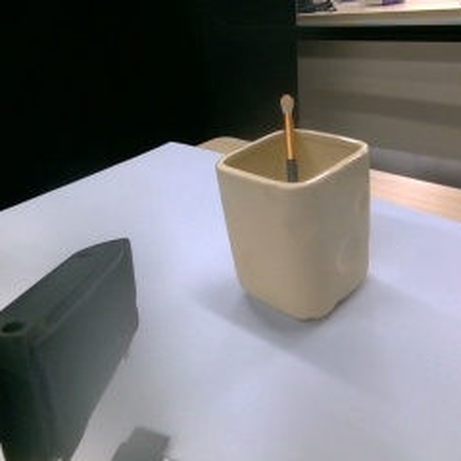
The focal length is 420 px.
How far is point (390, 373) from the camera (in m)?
0.25
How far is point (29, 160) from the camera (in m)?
1.00
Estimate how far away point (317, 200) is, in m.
0.24
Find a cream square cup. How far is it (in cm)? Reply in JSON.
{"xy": [298, 223], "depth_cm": 24.7}
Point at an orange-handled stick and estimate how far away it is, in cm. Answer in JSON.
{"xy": [289, 137], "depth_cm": 30.9}
